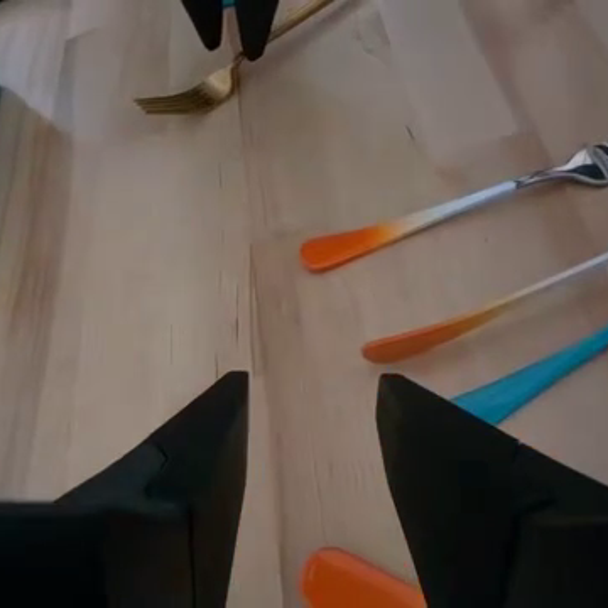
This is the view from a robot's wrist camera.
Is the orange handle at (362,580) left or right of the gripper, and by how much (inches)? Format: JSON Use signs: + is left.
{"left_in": -0.8}
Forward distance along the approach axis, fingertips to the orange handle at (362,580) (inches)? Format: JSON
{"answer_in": 1.6}
